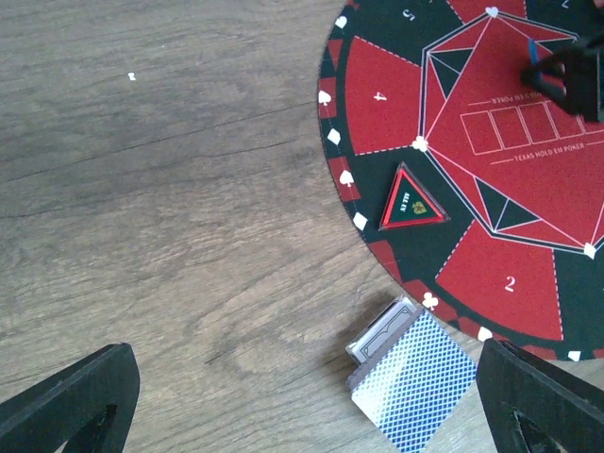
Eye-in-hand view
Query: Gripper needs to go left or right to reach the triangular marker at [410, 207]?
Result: Right.
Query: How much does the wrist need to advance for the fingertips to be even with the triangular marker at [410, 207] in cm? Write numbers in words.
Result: Twenty-five centimetres.
